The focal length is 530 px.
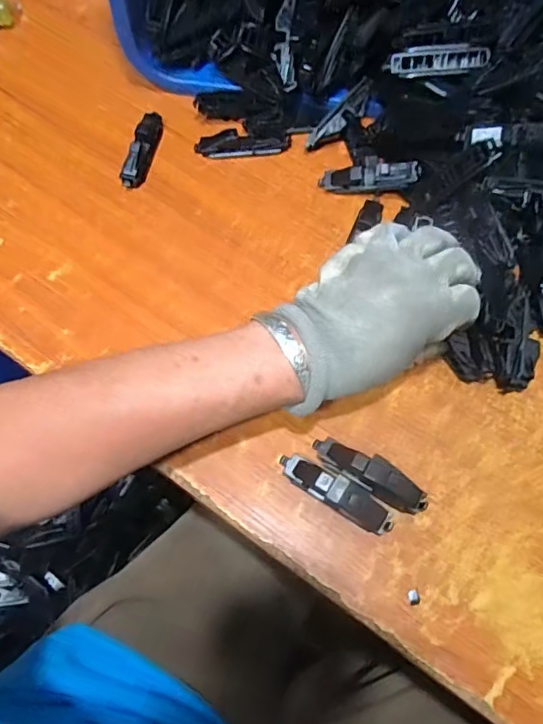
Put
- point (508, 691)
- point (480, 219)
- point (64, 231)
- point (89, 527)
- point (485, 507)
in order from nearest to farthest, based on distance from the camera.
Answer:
1. point (508, 691)
2. point (485, 507)
3. point (480, 219)
4. point (64, 231)
5. point (89, 527)

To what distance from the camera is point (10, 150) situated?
47.2 centimetres

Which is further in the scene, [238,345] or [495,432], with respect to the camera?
[495,432]

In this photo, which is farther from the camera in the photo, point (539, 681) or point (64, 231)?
point (64, 231)

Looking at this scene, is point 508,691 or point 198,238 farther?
point 198,238

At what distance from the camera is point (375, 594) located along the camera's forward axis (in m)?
0.334

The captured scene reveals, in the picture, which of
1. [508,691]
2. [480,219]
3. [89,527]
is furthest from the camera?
[89,527]

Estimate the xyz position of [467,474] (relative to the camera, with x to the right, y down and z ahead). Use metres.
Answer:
(0.136, 0.078, 0.365)

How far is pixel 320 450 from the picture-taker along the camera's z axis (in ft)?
1.188

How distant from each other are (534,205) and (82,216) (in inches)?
13.96

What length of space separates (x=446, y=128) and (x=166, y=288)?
0.259 m

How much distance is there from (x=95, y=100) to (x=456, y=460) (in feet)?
1.456

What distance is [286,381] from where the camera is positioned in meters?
0.318

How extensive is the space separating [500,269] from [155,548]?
36.6 centimetres

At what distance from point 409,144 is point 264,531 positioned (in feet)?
1.102

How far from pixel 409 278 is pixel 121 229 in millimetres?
245

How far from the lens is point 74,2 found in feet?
1.797

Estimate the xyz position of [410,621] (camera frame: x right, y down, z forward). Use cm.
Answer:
(8.7, 16.2, 32.8)

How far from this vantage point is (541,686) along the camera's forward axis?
0.314 meters

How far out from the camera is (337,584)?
1.107 feet

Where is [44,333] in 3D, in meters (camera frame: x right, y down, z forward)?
(-0.170, -0.021, 0.405)

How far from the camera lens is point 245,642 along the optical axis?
0.431 m

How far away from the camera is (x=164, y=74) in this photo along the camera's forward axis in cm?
48.6
